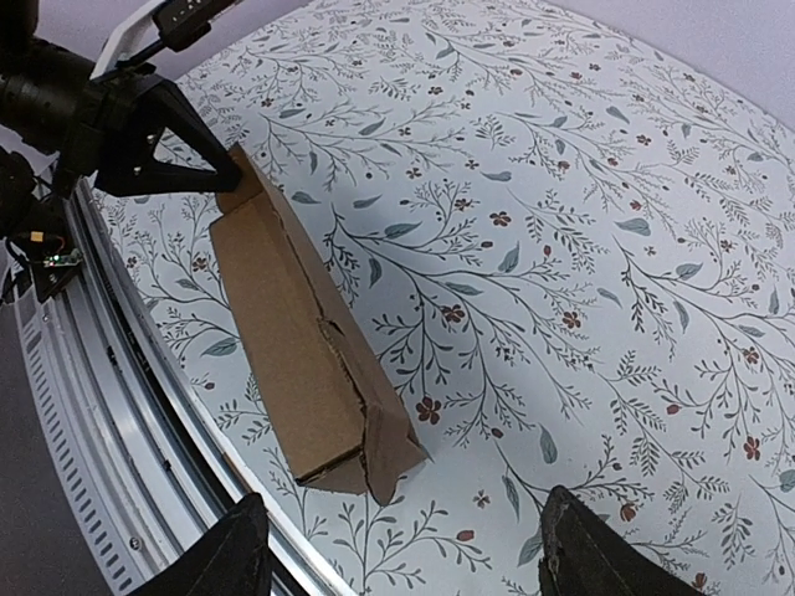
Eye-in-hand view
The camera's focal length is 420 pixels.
Question: How far apart are the fingertips and the cardboard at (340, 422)? Give it in inches. A rough figure will do. Reply in plain English.
Answer: Straight-line range from the fingertips to the cardboard: 3 in.

